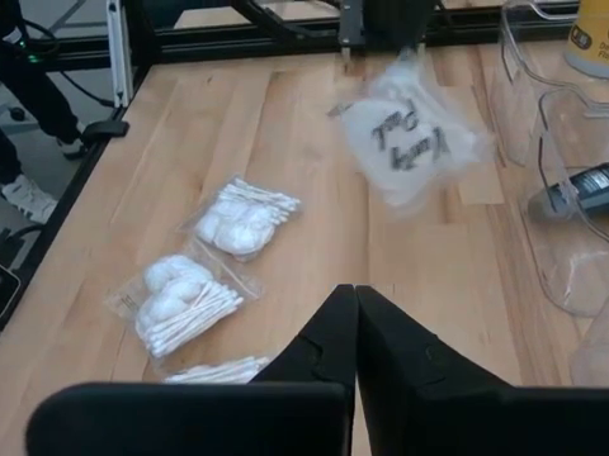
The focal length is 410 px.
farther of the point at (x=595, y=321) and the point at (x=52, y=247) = The point at (x=52, y=247)
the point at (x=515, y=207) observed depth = 15 inches
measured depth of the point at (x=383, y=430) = 3 inches
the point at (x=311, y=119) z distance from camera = 20 inches
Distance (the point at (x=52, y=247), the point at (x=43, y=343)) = 4 inches
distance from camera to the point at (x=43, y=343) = 14 inches
